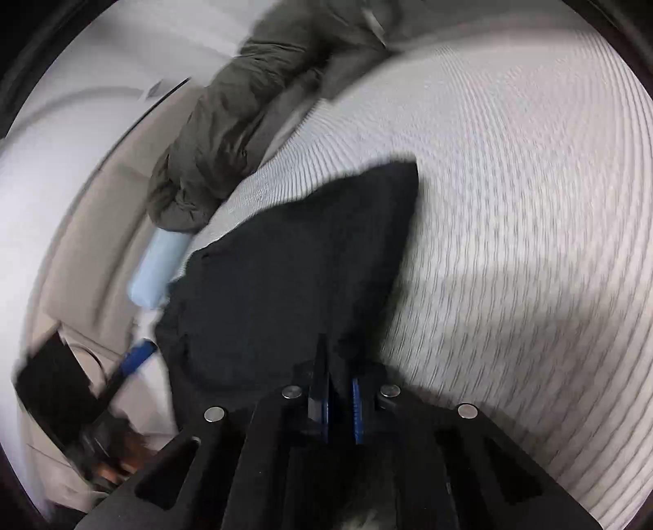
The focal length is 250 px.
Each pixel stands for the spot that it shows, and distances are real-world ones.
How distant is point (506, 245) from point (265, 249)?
0.625ft

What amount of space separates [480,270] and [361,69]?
545mm

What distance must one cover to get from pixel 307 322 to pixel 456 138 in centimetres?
18.7

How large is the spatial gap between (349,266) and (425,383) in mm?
82

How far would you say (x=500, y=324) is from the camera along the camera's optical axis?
0.101m

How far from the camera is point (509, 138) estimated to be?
0.427ft

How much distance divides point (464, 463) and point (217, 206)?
2.859 ft

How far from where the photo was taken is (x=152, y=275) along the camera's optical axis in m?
0.736

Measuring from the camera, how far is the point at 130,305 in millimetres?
930

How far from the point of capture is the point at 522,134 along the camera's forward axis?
12.3 centimetres

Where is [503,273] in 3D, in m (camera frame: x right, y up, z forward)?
(0.086, 0.003, 0.109)

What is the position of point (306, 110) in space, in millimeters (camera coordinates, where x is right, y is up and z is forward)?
(-74, 435, 534)

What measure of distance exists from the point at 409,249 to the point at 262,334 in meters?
0.123

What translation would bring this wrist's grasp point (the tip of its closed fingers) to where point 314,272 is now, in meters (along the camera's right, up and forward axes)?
(-0.016, 0.042, 0.042)

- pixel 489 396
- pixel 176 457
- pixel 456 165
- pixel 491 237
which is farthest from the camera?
pixel 456 165

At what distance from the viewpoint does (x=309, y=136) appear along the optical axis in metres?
0.445

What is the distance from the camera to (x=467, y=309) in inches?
4.53

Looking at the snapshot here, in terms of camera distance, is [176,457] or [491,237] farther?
[491,237]

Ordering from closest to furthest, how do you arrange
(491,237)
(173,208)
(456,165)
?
(491,237) < (456,165) < (173,208)

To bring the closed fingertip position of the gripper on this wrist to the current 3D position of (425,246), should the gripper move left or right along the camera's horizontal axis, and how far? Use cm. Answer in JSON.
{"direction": "right", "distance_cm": 5.5}

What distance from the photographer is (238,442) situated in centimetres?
6.2

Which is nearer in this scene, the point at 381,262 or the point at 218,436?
the point at 218,436

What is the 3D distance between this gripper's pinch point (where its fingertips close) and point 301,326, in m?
0.041

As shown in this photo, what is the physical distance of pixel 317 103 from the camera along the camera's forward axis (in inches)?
20.64

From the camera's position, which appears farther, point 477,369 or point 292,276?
point 292,276

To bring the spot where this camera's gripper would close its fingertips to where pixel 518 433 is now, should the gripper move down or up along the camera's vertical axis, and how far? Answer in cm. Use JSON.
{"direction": "down", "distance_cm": 3.1}

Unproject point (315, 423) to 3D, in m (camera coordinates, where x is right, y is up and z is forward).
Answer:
(-0.006, -0.043, 0.066)
